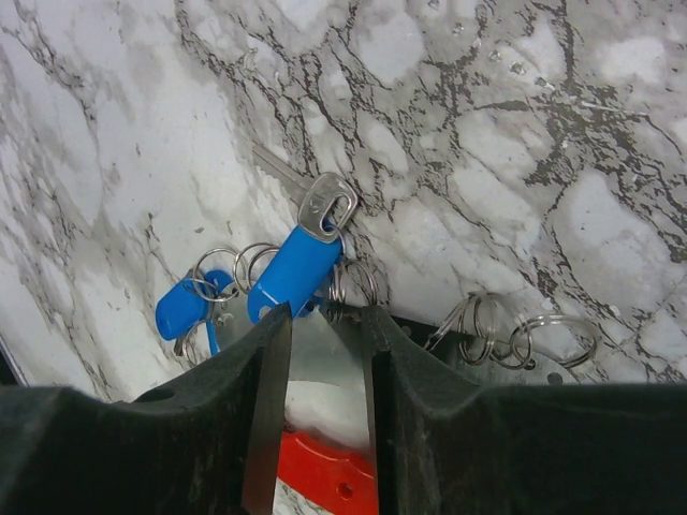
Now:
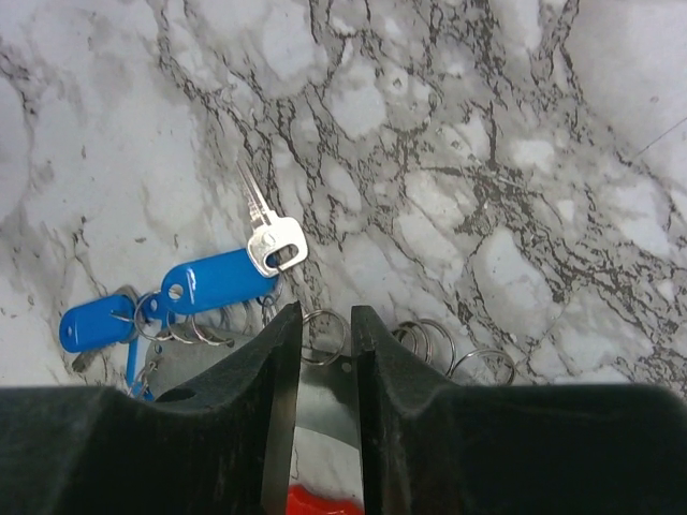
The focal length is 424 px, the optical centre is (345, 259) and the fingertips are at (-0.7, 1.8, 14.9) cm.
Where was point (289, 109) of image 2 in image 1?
[314, 65]
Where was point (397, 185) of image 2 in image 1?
[447, 134]
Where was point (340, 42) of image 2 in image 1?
out of view
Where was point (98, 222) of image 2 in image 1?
[162, 217]
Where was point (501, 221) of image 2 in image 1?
[589, 162]
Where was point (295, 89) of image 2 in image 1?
[317, 39]
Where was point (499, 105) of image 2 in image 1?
[576, 0]
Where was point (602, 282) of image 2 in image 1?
out of view
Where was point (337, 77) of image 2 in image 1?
[361, 12]
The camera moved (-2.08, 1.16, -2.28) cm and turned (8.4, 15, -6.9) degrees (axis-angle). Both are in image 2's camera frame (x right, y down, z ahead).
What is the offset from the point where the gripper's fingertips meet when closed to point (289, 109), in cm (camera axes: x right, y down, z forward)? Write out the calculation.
In image 1: (314, 65)
Lens distortion: small
Without the rotation = (314, 65) rotated by (-8.4, -15, 6.9) degrees = (223, 120)
Parallax in x = 223 - 289 = -66 px
Pixels from centre = 223 - 345 = -122 px
Depth = (focal length * move right - pixels from centre * move ahead) / parallax = (424 * (-2.08) - (-122) * (-2.28)) / (-66) = (-881.92 - 278.16) / (-66) = -1160.08 / (-66) = 17.6 cm
Right of the camera = (x - centre x) * depth / focal length = (289 - 345) * 17.6 / 424 = -2.3 cm
Down from the camera = (y - centre y) * depth / focal length = (109 - 259) * 17.6 / 424 = -6.2 cm
From the fingertips = (right, down, depth) - fingertips = (-2.3, -6.2, 17.6) - (-0.7, 1.8, 14.9) = (-1.6, -8.0, 2.7) cm
Would the fingertips close on that exact spot? no
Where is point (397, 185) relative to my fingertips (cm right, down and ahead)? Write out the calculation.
In image 1: (447, 134)
Lens distortion: small
Without the rotation = (447, 134) rotated by (-8.4, -15, 6.9) degrees = (343, 208)
Parallax in x = 343 - 397 = -54 px
Pixels from centre = 343 - 345 = -2 px
Depth = (focal length * move right - pixels from centre * move ahead) / parallax = (424 * (-2.08) - (-2) * (-2.28)) / (-54) = (-881.92 - 4.56) / (-54) = -886.48 / (-54) = 16.4 cm
Right of the camera = (x - centre x) * depth / focal length = (397 - 345) * 16.4 / 424 = 2.0 cm
Down from the camera = (y - centre y) * depth / focal length = (185 - 259) * 16.4 / 424 = -2.9 cm
From the fingertips = (right, down, depth) - fingertips = (2.0, -2.9, 16.4) - (-0.7, 1.8, 14.9) = (2.7, -4.7, 1.5) cm
Would the fingertips close on that exact spot? no
